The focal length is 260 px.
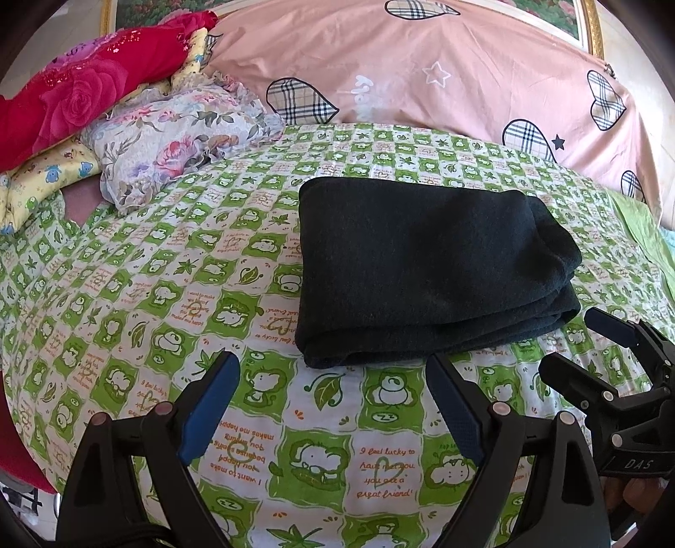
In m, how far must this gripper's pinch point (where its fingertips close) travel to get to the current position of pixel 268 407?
0.05

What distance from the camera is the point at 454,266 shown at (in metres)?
0.16

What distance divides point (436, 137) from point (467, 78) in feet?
0.57

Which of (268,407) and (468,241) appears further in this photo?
(468,241)

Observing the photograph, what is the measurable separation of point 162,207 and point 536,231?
1.548ft

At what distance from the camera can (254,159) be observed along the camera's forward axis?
0.41 metres

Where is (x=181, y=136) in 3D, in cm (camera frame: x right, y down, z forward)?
(-28.4, -27.8, 37.2)

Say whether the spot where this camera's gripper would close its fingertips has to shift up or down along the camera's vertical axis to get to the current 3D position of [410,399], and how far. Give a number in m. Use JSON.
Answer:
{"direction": "down", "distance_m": 0.036}

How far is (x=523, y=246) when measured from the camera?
0.561 ft

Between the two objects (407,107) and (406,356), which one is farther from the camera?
(407,107)

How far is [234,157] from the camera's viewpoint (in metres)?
0.42

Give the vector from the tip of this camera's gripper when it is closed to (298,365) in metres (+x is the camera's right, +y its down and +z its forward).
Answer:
(-0.022, 0.018, 0.031)

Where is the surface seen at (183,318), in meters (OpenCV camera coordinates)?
(-0.121, 0.029, 0.187)

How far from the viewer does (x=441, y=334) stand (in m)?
0.14

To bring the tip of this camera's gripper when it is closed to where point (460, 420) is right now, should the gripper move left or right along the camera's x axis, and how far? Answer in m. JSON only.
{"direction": "right", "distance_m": 0.044}

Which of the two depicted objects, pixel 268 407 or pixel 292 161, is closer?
pixel 268 407

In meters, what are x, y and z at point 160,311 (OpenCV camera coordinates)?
(-0.148, 0.024, 0.190)

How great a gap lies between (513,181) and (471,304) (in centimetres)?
39.9

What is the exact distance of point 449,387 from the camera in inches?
3.35

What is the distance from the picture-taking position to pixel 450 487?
98mm

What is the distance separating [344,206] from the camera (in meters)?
0.18

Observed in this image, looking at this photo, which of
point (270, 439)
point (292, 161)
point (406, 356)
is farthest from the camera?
point (292, 161)

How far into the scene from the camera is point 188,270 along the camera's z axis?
0.760 feet

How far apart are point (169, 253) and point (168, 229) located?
0.181 feet

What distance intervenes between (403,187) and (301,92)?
1.482ft

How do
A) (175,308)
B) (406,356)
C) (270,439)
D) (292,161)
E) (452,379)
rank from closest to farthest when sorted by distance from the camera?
(452,379) → (270,439) → (406,356) → (175,308) → (292,161)

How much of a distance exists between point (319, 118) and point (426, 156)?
255 mm
